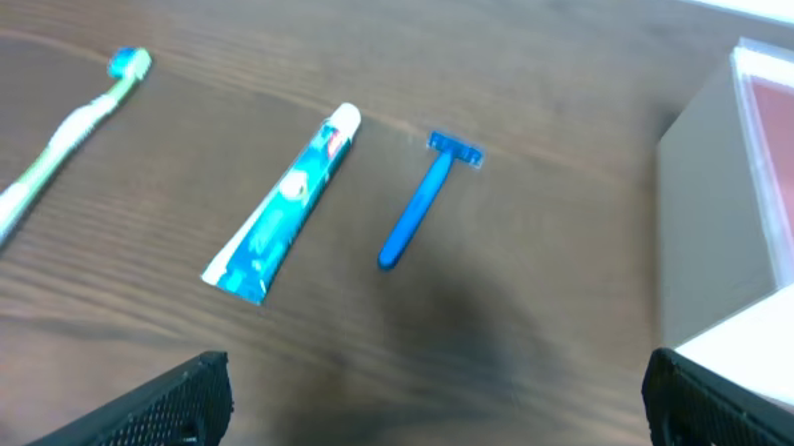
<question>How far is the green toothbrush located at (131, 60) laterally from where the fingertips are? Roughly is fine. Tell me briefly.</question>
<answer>From here, 215 millimetres left.</answer>
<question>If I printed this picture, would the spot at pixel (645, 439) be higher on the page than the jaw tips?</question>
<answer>No.</answer>
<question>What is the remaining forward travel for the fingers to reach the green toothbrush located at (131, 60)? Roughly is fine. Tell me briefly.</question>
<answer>I'd say 257 millimetres.</answer>
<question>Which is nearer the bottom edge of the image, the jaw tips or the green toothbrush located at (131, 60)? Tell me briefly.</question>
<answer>The jaw tips are closer to the bottom edge than the green toothbrush located at (131, 60).</answer>
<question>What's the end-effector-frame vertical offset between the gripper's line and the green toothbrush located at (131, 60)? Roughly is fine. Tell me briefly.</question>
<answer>I'd say 40 millimetres up.</answer>
